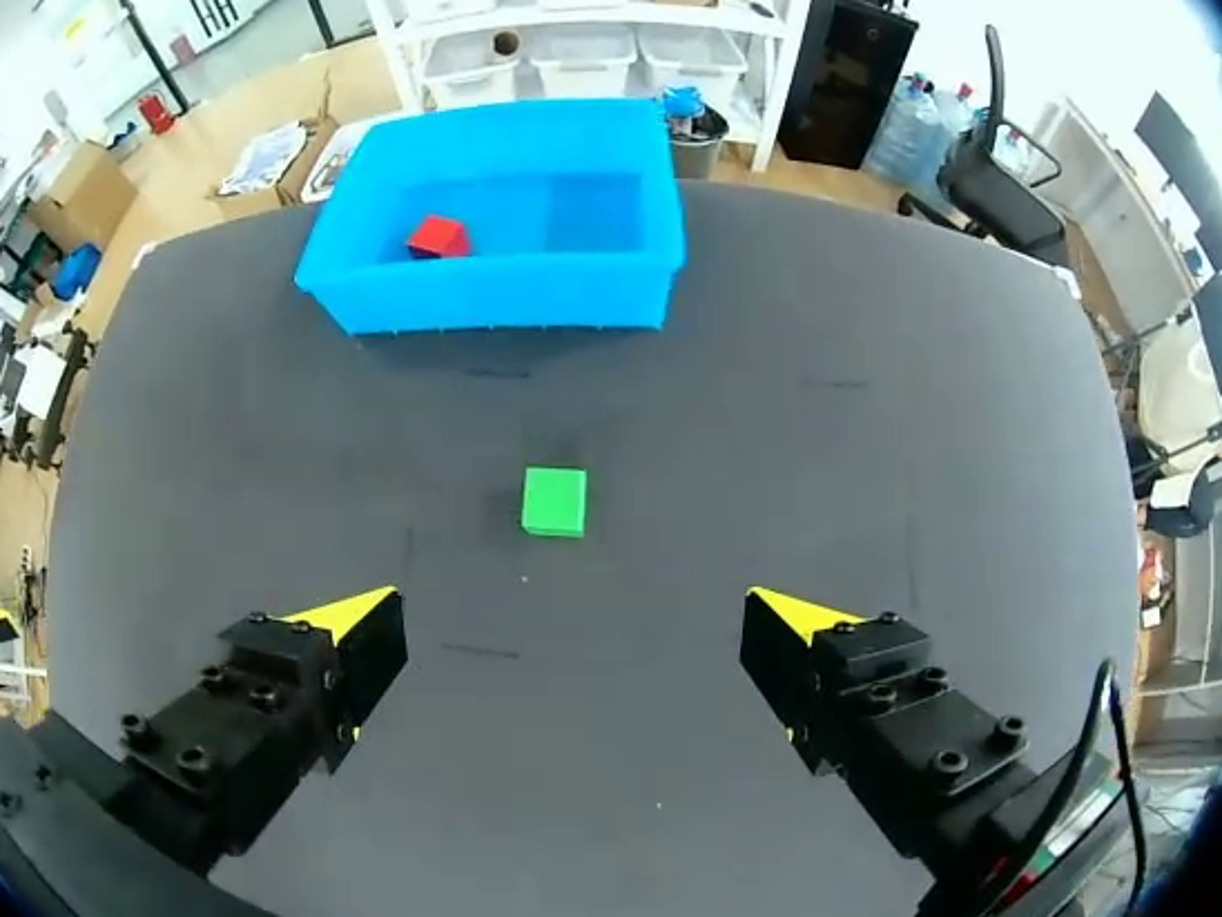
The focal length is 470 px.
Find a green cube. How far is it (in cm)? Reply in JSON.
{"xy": [556, 500], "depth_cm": 22.3}
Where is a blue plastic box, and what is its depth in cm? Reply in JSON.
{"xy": [511, 297], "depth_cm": 25.7}
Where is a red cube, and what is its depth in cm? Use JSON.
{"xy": [435, 239], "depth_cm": 27.9}
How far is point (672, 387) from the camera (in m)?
0.273
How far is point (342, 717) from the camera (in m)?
0.066
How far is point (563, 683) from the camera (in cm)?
21.8
